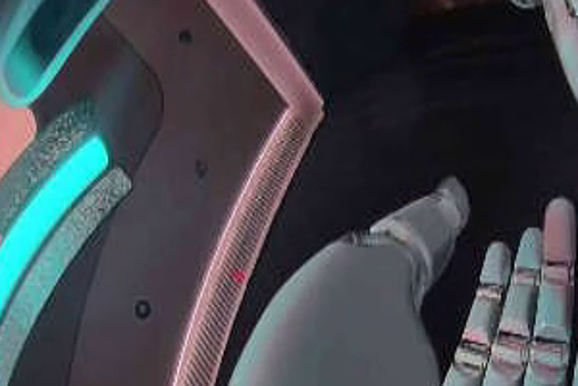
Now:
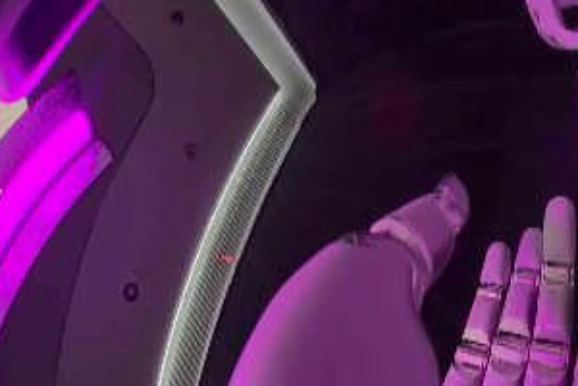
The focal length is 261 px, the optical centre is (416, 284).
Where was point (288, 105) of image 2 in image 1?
[296, 122]
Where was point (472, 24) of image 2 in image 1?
[478, 39]
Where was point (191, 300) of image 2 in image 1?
[203, 316]
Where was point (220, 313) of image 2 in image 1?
[232, 329]
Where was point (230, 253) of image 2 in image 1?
[241, 270]
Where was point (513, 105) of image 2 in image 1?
[520, 121]
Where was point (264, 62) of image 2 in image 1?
[272, 80]
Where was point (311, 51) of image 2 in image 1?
[318, 68]
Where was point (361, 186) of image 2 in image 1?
[372, 204]
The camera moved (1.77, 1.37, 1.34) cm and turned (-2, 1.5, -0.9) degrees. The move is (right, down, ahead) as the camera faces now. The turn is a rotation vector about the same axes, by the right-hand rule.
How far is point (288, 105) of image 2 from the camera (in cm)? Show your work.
In image 1: (296, 122)
Lens distortion: too large to triangulate
Depth by eye ~ 135.0 cm
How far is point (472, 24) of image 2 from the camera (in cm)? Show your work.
In image 1: (478, 39)
Lens distortion: too large to triangulate
Depth by eye ~ 101.7 cm
